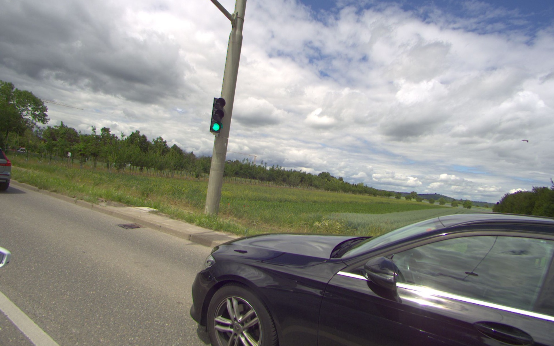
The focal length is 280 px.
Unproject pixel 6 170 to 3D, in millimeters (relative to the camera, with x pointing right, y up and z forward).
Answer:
(-8382, 299, 8794)

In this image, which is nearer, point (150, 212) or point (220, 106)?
point (220, 106)

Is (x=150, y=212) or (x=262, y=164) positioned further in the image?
(x=262, y=164)

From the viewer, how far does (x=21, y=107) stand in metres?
48.7

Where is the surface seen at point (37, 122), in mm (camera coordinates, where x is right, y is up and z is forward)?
(-46691, 10841, 55332)

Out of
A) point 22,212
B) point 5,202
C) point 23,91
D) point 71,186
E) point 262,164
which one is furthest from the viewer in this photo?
point 262,164

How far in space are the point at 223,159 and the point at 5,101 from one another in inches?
2571

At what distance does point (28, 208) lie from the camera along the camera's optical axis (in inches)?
282

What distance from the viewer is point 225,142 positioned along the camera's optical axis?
7.50 meters

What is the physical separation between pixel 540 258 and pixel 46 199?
37.4 feet

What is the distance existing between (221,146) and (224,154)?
216 mm

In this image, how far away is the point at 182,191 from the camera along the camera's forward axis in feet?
68.0

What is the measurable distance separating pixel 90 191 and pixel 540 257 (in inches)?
465

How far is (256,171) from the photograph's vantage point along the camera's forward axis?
70598 mm

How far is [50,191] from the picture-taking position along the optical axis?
376 inches

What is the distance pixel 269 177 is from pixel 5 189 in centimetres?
6503

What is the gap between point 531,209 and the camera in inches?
1345

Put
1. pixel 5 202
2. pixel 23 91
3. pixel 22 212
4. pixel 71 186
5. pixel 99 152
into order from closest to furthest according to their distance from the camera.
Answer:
pixel 22 212 < pixel 5 202 < pixel 71 186 < pixel 99 152 < pixel 23 91

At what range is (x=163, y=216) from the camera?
788cm

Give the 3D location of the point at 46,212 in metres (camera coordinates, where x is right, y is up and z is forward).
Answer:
(-5.71, -0.76, 7.00)

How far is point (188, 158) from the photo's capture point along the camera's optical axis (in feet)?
197

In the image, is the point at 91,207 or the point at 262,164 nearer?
the point at 91,207

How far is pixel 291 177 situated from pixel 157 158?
136 ft
